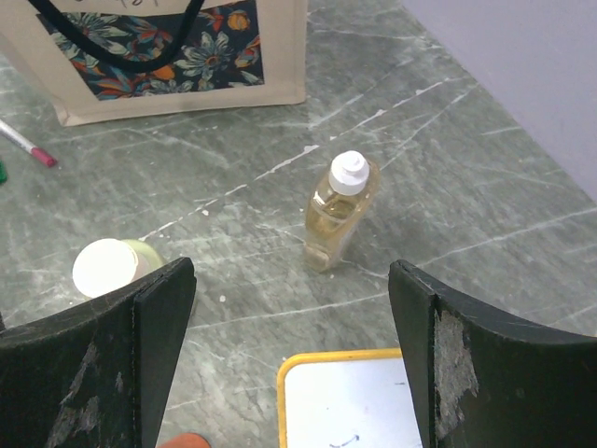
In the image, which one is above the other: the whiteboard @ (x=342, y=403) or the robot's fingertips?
the robot's fingertips
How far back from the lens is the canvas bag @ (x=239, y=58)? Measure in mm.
467 mm
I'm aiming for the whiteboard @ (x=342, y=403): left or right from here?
right
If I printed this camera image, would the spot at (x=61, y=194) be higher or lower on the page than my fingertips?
higher
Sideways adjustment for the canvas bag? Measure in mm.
83 mm to the left
